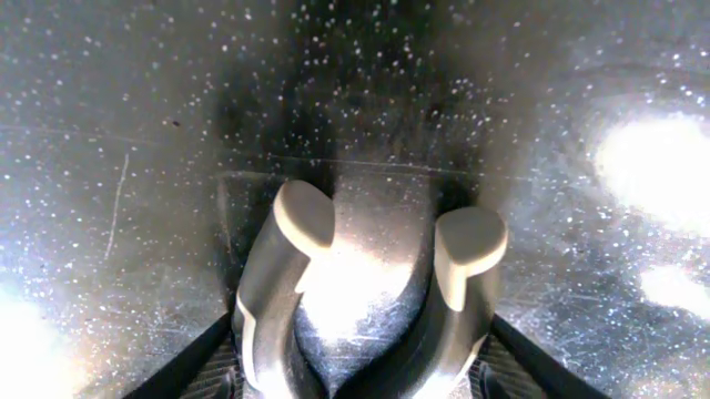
camera to the spot at x=555, y=213 distance pls
~7.1 cm
What's nearer the camera in this picture, the spot at x=683, y=296 or the spot at x=315, y=166?
the spot at x=315, y=166
The spot at x=592, y=237 and the spot at x=98, y=361: which of them is farther from the lens?
the spot at x=98, y=361
What's the camera depth reading for the spot at x=166, y=156?
~6.4 cm
